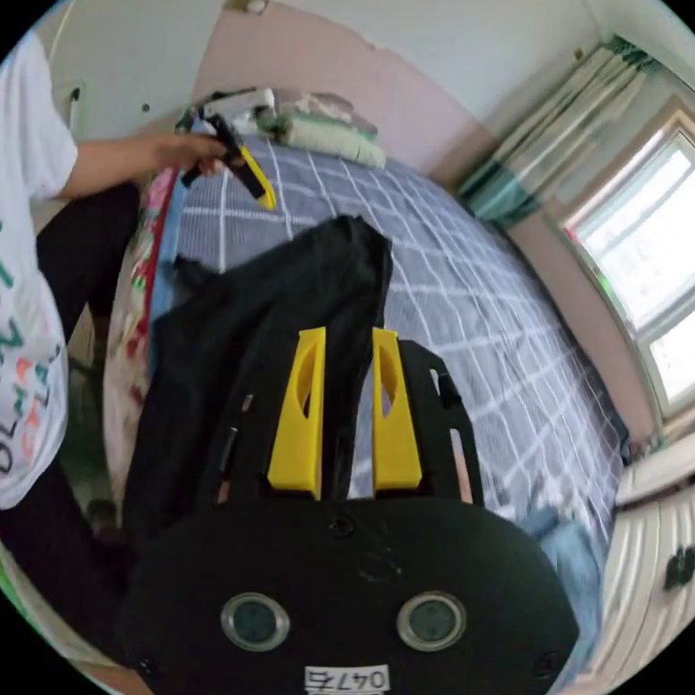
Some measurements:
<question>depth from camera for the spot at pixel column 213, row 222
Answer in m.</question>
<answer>about 0.416 m</answer>
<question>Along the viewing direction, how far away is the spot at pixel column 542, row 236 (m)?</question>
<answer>about 1.269 m</answer>
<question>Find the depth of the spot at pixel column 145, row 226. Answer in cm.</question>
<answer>about 34.4 cm</answer>
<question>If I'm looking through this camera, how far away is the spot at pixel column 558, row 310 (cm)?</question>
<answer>about 125.3 cm</answer>
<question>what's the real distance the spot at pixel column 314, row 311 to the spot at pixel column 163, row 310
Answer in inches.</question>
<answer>about 9.6 in</answer>
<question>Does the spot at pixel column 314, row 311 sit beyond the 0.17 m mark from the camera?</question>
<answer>yes</answer>
